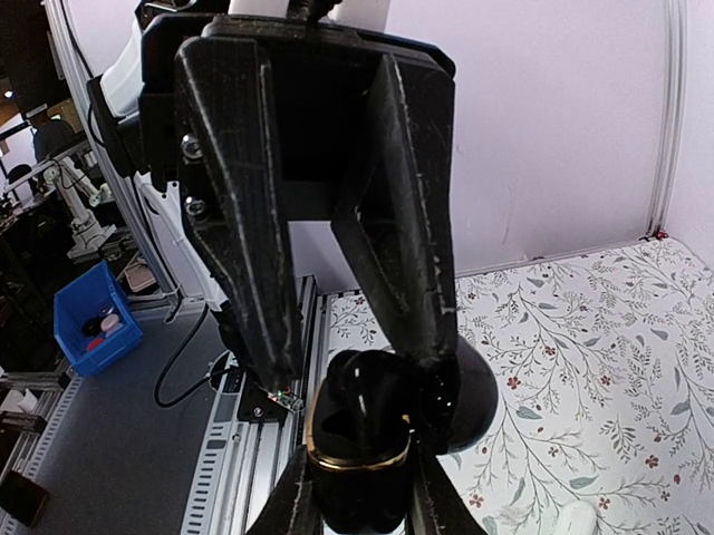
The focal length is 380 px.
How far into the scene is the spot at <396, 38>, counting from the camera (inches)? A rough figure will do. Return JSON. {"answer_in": 4}
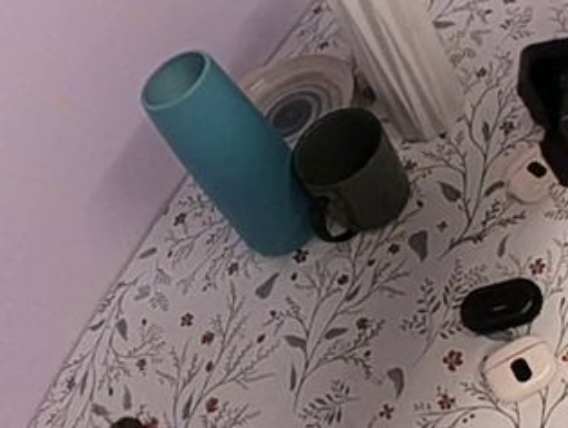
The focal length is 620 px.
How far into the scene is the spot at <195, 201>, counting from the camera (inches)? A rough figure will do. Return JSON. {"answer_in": 29}
